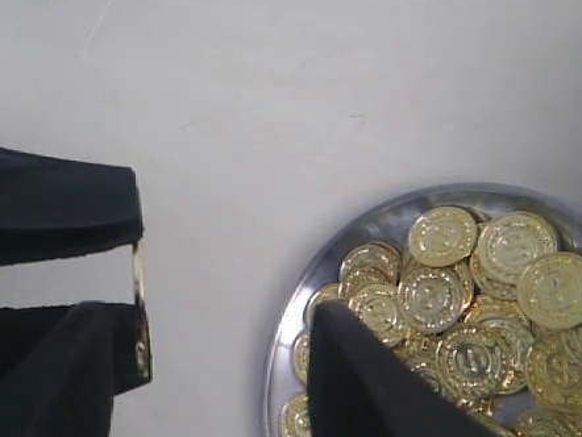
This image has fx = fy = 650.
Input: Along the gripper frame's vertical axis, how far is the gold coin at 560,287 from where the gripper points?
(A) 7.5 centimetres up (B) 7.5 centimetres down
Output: B
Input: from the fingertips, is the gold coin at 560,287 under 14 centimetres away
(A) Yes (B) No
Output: B
